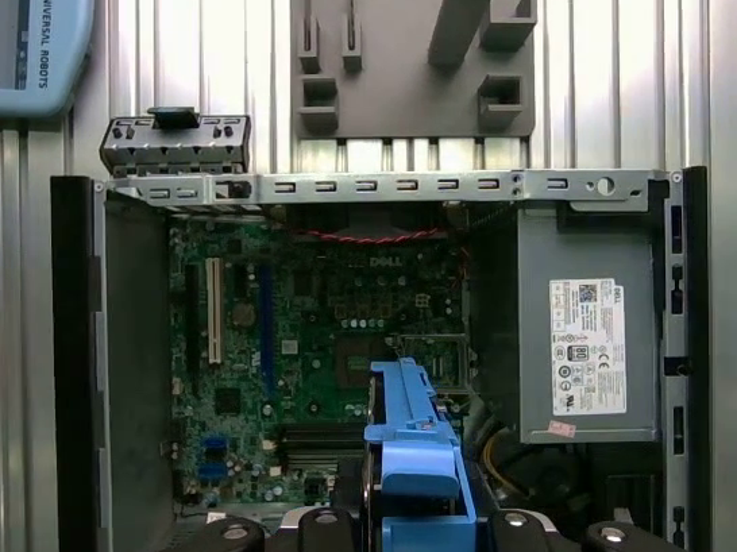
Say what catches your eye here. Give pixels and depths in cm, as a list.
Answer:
- grey fixture block (413, 41): 45.2 cm
- blue carrier (413, 464): 12.0 cm
- grey power supply box (587, 335): 30.2 cm

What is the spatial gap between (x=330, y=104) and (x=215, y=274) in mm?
167

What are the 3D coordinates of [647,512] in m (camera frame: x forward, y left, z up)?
(0.303, -0.160, -0.136)

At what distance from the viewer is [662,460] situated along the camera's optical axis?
0.301m

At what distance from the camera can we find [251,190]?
11.36 inches

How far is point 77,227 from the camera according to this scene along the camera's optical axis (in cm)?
28.9

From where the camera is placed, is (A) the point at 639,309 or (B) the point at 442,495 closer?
(B) the point at 442,495

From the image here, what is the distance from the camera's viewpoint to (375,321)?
44.0cm

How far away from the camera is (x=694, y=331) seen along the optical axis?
0.290 meters

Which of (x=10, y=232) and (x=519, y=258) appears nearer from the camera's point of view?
(x=519, y=258)

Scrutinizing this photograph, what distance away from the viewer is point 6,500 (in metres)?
0.463

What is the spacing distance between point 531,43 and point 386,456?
431mm

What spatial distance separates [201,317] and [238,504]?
6.24 inches

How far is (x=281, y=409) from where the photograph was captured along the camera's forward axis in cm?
44.4

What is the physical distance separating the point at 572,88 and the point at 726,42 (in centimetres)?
14.1

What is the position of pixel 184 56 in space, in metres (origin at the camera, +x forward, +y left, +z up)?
(0.459, 0.159, 0.190)

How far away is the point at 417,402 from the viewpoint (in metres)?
0.176
